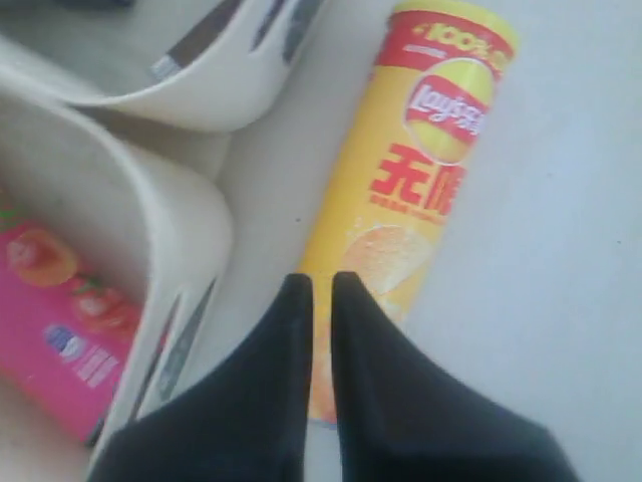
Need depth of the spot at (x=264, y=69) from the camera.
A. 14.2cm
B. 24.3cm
B.
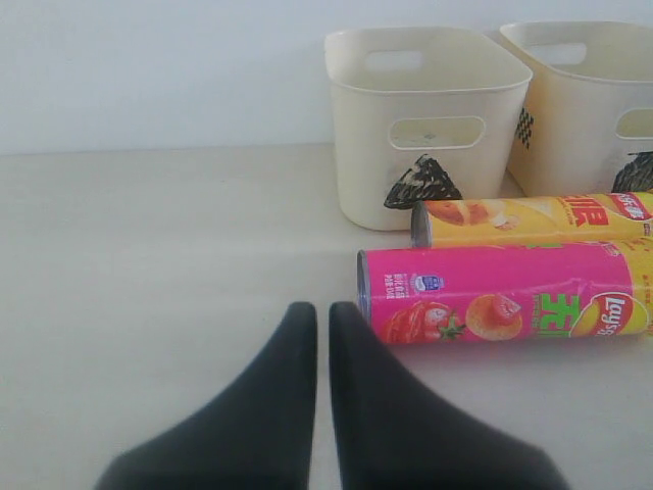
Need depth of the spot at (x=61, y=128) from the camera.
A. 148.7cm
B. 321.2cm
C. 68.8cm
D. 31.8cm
C.
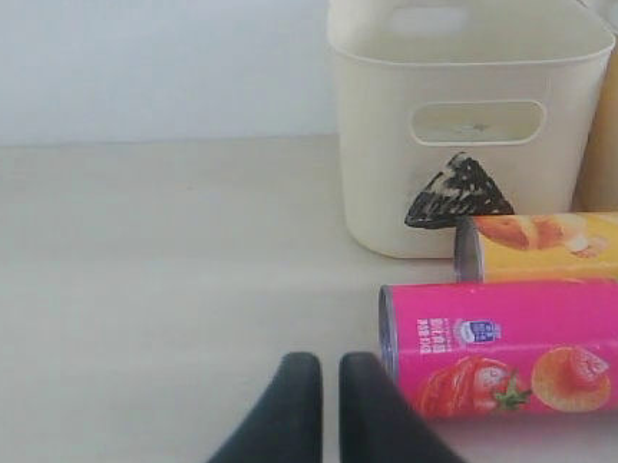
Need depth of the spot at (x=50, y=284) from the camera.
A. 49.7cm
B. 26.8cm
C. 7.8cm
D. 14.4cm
A.
